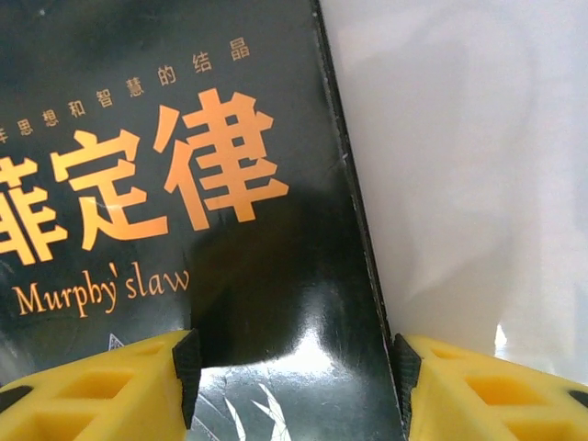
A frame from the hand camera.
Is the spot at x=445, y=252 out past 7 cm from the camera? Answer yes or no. Yes.
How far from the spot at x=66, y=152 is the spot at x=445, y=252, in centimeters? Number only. 9.6
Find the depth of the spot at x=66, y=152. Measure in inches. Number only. 3.5
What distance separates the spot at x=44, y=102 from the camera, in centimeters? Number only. 8.7
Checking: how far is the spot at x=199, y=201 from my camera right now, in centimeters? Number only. 8.4
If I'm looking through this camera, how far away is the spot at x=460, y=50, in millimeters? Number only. 72
